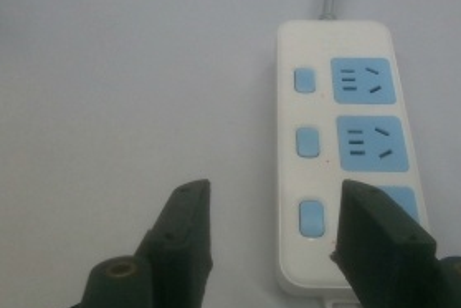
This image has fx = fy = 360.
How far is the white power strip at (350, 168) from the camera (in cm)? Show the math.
Physical size ≈ 7.0 cm
Endpoints: (278, 168), (417, 168)
Size in the image = 417 - 278 = 139 px
Depth = focal length * physical size / size in the image = 360 * 7.0 / 139 = 18.1 cm
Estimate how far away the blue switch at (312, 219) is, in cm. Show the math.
Physical size ≈ 1.8 cm
Endpoints: (312, 201), (312, 237)
Size in the image = 237 - 201 = 36 px
Depth = focal length * physical size / size in the image = 360 * 1.8 / 36 = 18.0 cm
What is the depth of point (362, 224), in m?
0.085
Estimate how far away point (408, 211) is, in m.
0.170
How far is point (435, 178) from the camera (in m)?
0.211
